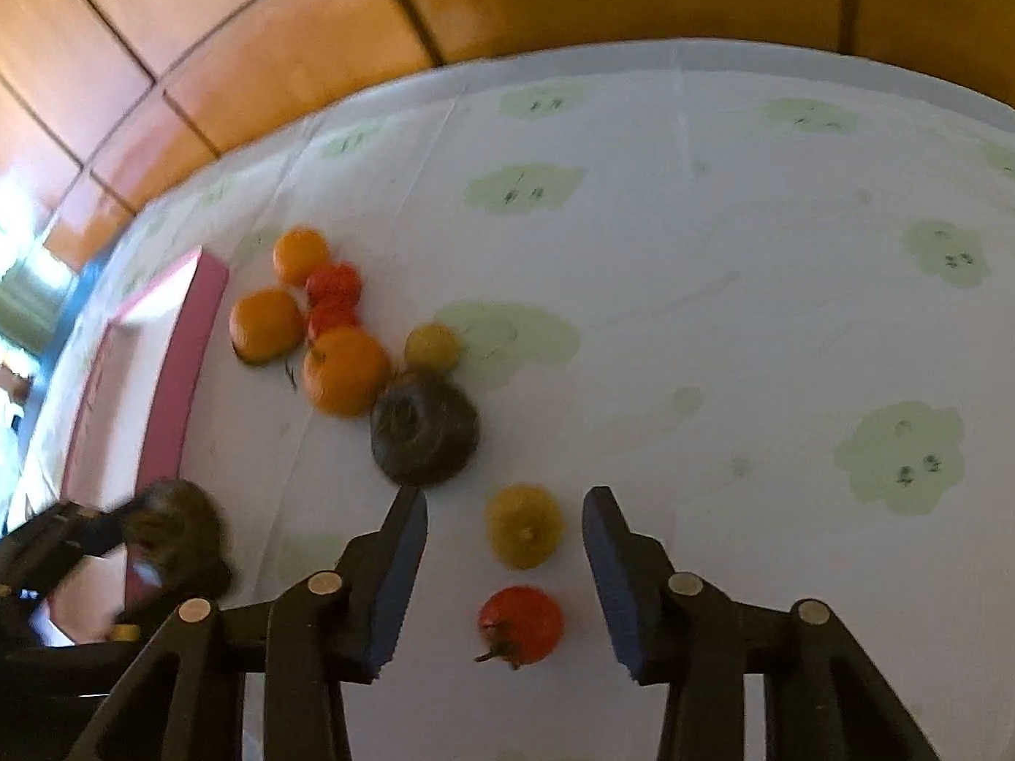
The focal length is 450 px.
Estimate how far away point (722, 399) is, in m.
0.151
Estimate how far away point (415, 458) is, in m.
0.156
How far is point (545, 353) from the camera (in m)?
0.183
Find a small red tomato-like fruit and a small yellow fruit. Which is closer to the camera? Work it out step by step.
Small red tomato-like fruit: pixel (522, 624), depth ~ 11.8 cm
Small yellow fruit: pixel (433, 347), depth ~ 18.1 cm
Depths: 11.8 < 18.1
Answer: small red tomato-like fruit
